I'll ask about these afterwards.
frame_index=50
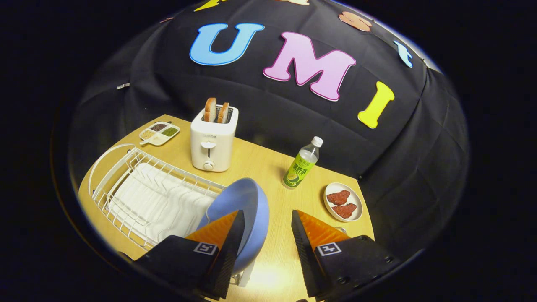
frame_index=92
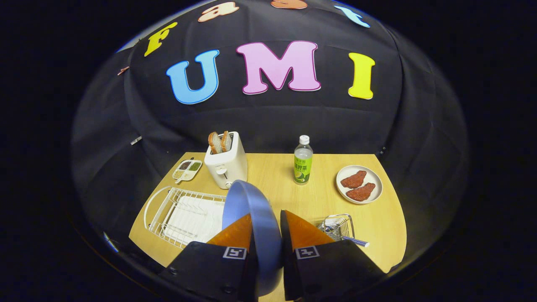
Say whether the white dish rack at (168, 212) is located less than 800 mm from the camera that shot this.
yes
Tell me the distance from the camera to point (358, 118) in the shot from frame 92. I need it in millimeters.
about 600 mm
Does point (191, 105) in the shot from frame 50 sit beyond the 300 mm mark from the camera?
yes
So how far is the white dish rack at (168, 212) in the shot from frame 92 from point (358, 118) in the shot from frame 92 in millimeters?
about 1031 mm
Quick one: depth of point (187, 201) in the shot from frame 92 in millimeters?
about 439 mm
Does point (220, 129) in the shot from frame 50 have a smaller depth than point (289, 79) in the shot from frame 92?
yes
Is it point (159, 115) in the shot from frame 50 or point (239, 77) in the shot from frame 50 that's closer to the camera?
point (239, 77) in the shot from frame 50
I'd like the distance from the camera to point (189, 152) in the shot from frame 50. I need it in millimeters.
about 413 mm
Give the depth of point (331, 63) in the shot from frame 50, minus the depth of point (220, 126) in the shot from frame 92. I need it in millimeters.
-264 mm
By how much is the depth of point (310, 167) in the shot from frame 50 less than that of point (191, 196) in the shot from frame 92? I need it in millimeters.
77 mm
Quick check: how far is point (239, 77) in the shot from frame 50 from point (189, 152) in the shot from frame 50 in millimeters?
about 385 mm
